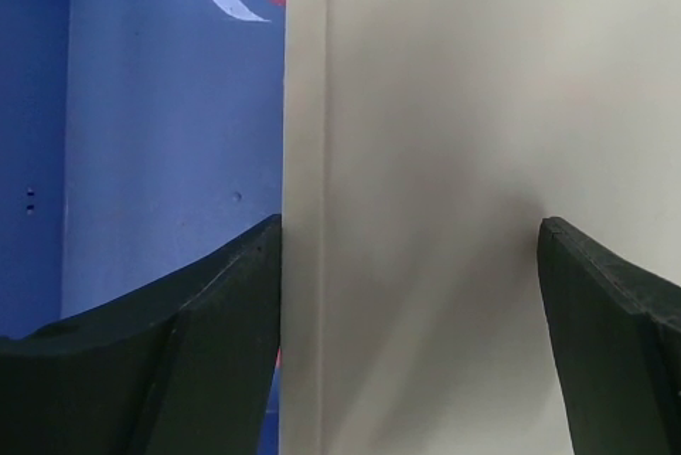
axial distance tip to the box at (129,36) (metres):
0.16
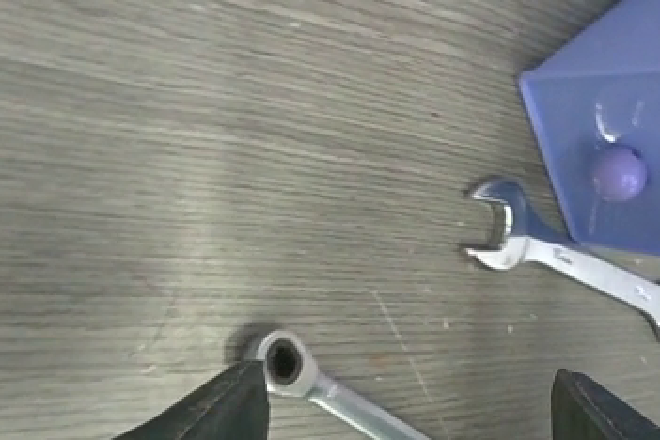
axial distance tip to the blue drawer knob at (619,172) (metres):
0.11
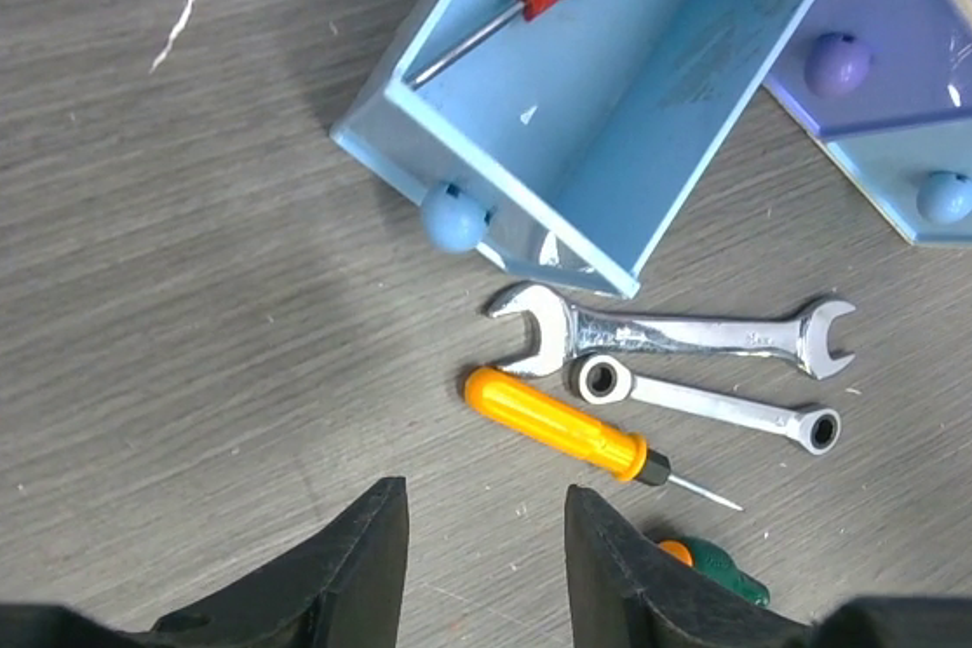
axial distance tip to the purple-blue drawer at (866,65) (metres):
0.14
